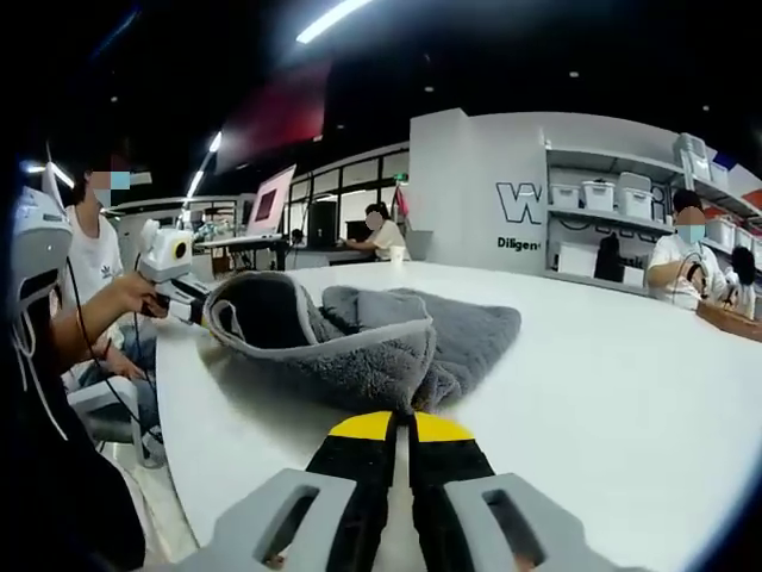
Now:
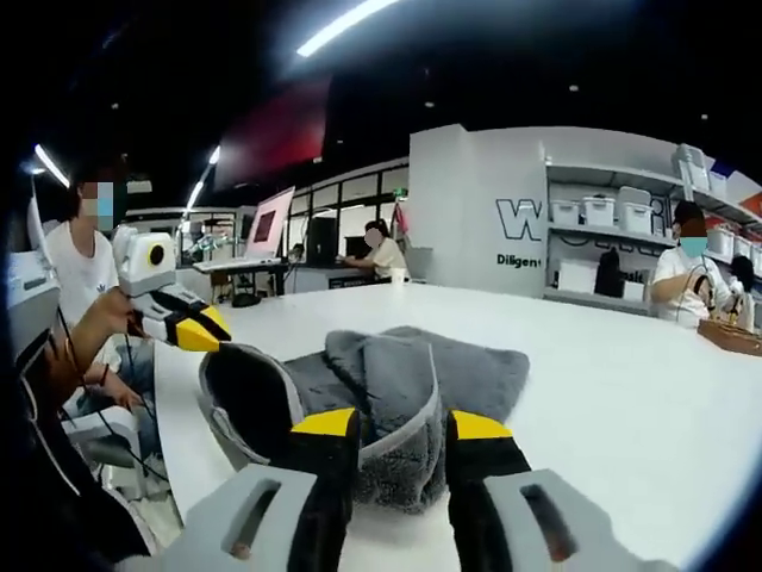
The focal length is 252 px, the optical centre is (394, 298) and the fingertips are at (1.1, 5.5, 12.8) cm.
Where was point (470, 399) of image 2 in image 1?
[458, 342]
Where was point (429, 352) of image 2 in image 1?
[422, 303]
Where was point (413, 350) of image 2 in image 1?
[407, 303]
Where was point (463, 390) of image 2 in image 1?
[452, 335]
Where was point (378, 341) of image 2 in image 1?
[372, 294]
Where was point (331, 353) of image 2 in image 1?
[327, 304]
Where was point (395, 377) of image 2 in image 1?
[387, 319]
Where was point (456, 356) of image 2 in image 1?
[448, 310]
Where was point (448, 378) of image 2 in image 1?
[438, 324]
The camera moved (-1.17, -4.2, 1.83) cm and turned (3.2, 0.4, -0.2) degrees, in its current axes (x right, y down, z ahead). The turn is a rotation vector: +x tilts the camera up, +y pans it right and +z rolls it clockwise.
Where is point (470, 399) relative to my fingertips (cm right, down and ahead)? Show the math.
Same point in image 1: (458, 342)
Lens distortion: too large to triangulate
Estimated depth ≈ 22.7 cm
Right of the camera ≈ 7.6 cm
Down from the camera ≈ 10.1 cm
From the fingertips = (right, down, depth) - fingertips = (7.6, 10.1, 22.7) - (1.1, 5.5, 12.8) = (6.5, 4.6, 9.9) cm
Would the fingertips close on that exact spot? no
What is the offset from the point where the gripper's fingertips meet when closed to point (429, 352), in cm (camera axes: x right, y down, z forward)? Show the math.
Same point in image 1: (422, 303)
Lens distortion: small
With the camera's turn undone = (422, 303) rotated by (-3.2, -0.4, 0.2) degrees = (420, 317)
Parallax in y = 317 - 352 = -35 px
Pixels from centre = 317 - 298 = 19 px
Depth = (focal length × move down - pixels from centre × move ahead) / parallax = (252 × (-4.2) - 19 × 1.83) / (-35) = (-1058.4 - 34.77) / (-35) = -1093.17 / (-35) = 31.2 cm
Right of the camera ≈ 4.4 cm
Down from the camera ≈ 6.8 cm
From the fingertips = (right, down, depth) - fingertips = (4.4, 6.8, 31.2) - (1.1, 5.5, 12.8) = (3.3, 1.3, 18.4) cm
Would the fingertips close on that exact spot? no
